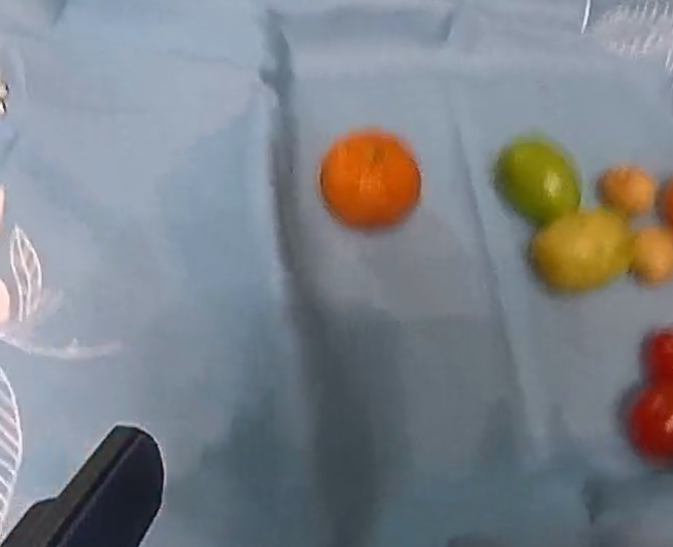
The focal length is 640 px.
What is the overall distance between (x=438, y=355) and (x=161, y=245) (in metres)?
0.120

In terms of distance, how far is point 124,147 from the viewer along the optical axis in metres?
0.276

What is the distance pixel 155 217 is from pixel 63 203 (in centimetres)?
4.5

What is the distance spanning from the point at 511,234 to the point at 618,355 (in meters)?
0.073

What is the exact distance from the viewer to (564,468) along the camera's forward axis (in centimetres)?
20.8

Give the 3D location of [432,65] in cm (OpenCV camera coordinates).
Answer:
(5.1, -11.6, 33.4)

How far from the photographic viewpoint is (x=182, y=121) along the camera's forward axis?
0.885ft

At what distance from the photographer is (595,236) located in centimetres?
23.5

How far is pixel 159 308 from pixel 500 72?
0.229m

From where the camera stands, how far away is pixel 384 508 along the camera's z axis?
0.195 meters

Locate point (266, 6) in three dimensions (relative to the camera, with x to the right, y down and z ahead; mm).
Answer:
(-40, -137, 306)

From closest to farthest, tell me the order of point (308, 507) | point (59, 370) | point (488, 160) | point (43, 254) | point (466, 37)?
point (308, 507)
point (59, 370)
point (43, 254)
point (488, 160)
point (466, 37)

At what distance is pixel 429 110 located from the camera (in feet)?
1.036

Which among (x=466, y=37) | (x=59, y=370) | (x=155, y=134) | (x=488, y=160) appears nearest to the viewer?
(x=59, y=370)

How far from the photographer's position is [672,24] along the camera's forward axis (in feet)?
1.128

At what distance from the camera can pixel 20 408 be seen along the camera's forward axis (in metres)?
0.210

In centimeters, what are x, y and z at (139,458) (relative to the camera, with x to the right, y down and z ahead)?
(-3.6, 3.3, 10.6)

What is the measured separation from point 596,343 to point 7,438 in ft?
0.762

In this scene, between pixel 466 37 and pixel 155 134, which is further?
pixel 466 37

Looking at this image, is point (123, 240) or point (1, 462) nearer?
point (1, 462)

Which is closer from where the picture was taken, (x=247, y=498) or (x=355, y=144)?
(x=247, y=498)

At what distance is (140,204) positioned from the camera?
0.263 meters

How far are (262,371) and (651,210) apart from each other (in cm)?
20.4
